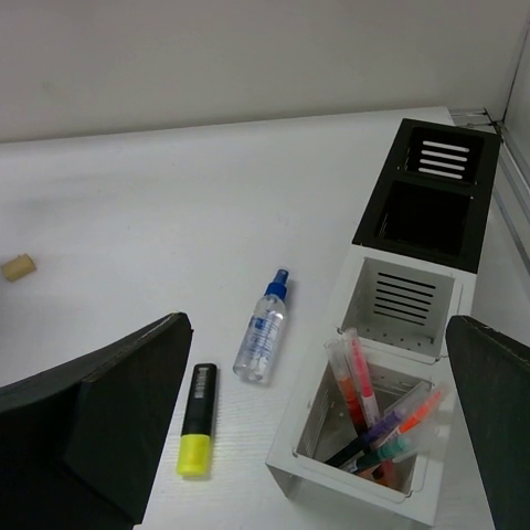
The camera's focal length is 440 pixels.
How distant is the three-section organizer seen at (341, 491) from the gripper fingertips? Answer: approx. 6.3 in
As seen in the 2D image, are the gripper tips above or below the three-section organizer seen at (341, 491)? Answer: above
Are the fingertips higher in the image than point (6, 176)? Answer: no
